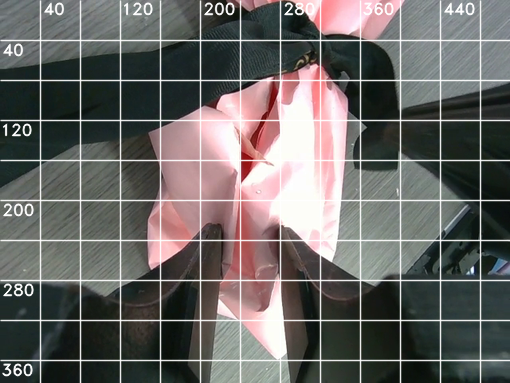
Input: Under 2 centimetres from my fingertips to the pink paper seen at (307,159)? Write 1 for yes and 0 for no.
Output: 0
